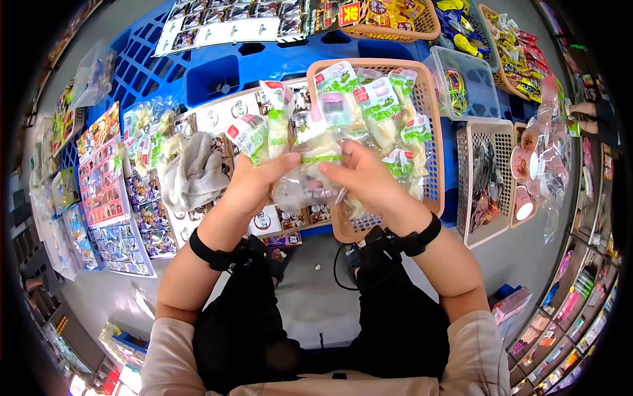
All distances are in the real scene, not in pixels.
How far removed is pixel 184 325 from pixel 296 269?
46.3cm

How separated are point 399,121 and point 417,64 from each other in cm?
13.2

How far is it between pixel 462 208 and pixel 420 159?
228 mm

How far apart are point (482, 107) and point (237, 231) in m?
0.689

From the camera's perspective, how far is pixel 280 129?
21.5 cm

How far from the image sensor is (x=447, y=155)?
17.43 inches

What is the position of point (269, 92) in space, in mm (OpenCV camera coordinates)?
(-47, -110, 173)

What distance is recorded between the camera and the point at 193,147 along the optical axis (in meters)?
0.334

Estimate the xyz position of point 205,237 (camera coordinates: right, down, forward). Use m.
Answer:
(-0.145, 0.042, 0.231)

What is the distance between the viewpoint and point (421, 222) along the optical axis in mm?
238

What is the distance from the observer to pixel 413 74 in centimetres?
32.1

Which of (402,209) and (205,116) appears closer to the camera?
(402,209)

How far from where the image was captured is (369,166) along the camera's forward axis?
23.5 cm

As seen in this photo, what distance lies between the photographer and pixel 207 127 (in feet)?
1.217

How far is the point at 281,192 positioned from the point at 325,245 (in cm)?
27.3

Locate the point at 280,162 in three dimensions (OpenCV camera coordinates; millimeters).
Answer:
(-43, -49, 226)

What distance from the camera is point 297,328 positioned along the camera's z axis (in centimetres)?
68.7

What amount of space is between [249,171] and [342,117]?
5.08 inches

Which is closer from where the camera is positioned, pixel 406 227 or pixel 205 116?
pixel 406 227

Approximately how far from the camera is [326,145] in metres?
0.245
